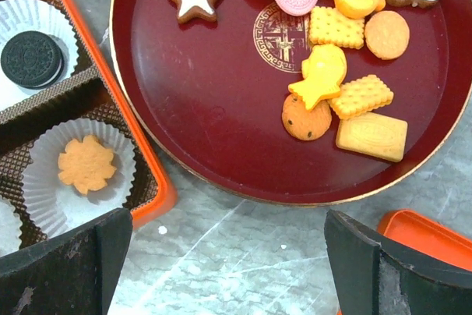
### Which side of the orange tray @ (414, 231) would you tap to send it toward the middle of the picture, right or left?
right

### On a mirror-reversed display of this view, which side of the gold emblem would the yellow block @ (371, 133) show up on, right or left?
left

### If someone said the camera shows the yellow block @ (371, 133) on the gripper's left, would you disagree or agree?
disagree

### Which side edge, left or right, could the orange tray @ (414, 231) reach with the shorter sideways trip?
right

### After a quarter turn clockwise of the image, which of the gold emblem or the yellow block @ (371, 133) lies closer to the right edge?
the gold emblem

